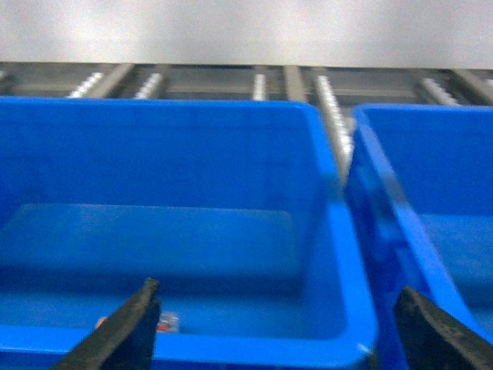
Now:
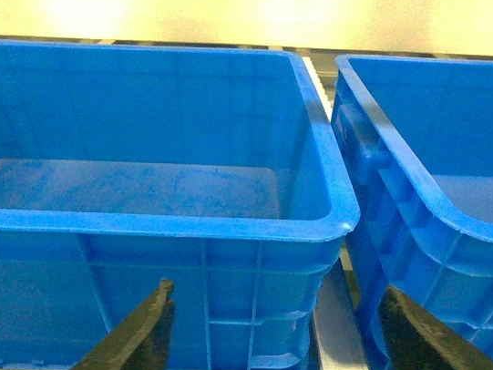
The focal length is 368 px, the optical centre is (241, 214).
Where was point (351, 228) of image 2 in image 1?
[367, 350]
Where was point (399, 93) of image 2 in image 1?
[417, 140]
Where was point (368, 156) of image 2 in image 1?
[384, 235]
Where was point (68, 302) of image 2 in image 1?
out of view
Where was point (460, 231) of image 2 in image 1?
hidden
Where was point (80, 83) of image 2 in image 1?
[101, 135]
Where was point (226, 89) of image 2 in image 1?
[243, 140]
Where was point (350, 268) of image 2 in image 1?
hidden
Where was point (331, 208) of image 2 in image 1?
[347, 322]
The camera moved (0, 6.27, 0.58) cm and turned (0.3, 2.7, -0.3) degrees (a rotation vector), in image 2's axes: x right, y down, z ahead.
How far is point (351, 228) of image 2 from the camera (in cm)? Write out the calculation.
In image 1: (367, 350)
Lens distortion: small
Corrected for the turn = (367, 350) rotated by (-0.3, -2.7, 0.3) degrees = (347, 351)
Parallax in y = 351 - 228 = 123 px
Pixels from centre = 351 - 214 = 137 px
Depth = (focal length × move down - pixels from centre × move ahead) / parallax = (368 × 6.27 - 137 × 0.58) / 123 = (2307.36 - 79.46) / 123 = 2227.9 / 123 = 18.1 cm
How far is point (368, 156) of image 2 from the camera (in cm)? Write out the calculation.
In image 1: (384, 235)
Lens distortion: small
Corrected for the turn = (384, 235) rotated by (-0.3, -2.7, 0.3) degrees = (364, 237)
Parallax in y = 237 - 156 = 81 px
Pixels from centre = 237 - 214 = 23 px
Depth = (focal length × move down - pixels from centre × move ahead) / parallax = (368 × 6.27 - 23 × 0.58) / 81 = (2307.36 - 13.34) / 81 = 2294.02 / 81 = 28.3 cm
